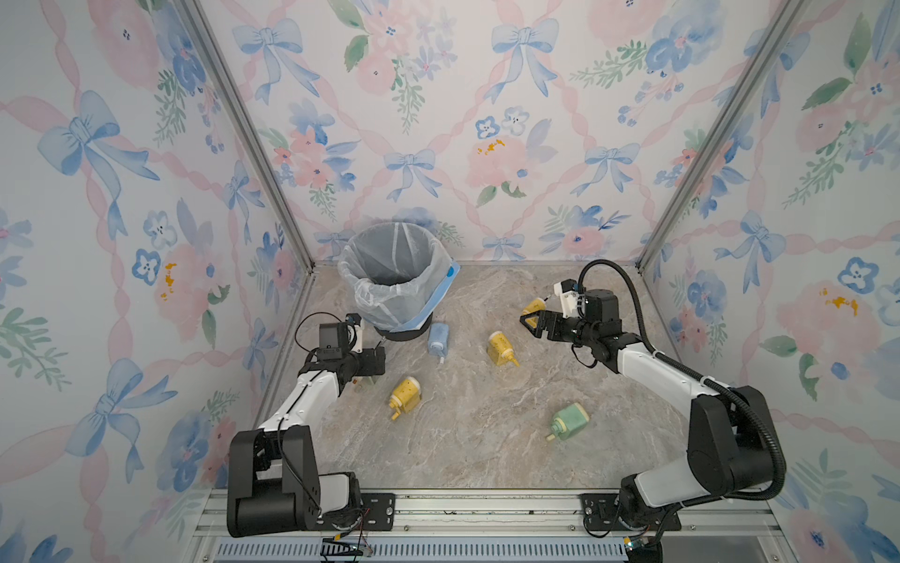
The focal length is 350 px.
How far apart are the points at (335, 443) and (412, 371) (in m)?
0.258
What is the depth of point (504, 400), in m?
0.921
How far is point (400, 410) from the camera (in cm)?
87.1
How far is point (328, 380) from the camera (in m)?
0.603
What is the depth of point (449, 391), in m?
0.939
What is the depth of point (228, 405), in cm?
83.7
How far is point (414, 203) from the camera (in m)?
1.083
